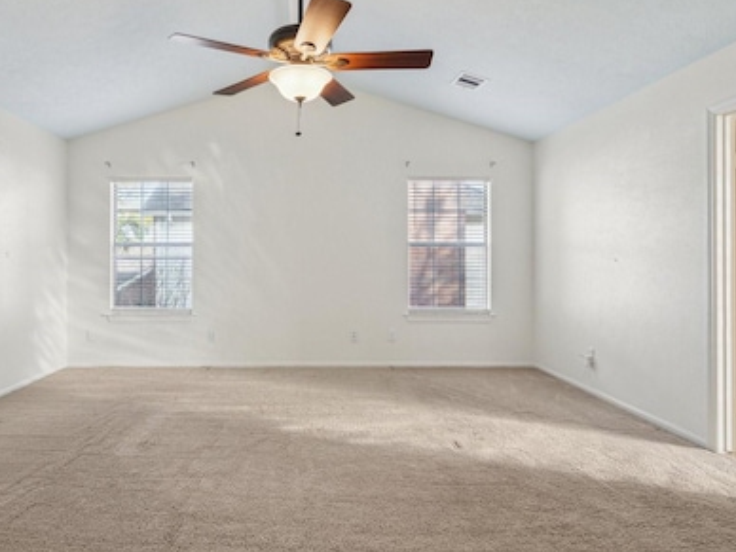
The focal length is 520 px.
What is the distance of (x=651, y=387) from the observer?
401 cm

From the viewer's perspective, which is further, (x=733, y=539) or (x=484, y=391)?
(x=484, y=391)

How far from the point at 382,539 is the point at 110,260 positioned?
469 centimetres

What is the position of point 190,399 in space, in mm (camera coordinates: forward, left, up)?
(4440, 1537, -1056)

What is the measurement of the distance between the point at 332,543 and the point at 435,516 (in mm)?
531

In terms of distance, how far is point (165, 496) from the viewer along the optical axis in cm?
260

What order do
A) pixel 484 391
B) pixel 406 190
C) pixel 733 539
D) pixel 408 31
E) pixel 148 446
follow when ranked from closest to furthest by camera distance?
pixel 733 539
pixel 148 446
pixel 408 31
pixel 484 391
pixel 406 190

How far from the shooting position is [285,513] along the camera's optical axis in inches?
96.8

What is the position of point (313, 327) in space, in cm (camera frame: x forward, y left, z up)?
(582, 62, -57)

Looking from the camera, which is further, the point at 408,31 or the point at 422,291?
the point at 422,291

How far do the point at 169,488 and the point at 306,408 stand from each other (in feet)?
5.29

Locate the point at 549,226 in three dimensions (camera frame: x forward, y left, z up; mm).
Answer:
(5642, -1915, 535)

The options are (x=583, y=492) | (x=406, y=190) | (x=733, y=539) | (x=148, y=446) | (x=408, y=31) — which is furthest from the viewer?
(x=406, y=190)

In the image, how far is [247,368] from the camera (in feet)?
18.5

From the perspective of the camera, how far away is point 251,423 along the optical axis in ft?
12.5

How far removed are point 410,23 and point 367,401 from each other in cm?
304

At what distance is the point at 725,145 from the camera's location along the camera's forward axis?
336 centimetres

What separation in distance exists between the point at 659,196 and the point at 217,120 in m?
4.38

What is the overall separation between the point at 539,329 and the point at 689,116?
286 cm

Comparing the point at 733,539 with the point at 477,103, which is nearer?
the point at 733,539

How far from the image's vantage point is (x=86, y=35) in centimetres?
353

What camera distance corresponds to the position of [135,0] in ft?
10.7

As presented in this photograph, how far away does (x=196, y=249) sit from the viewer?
5.71m
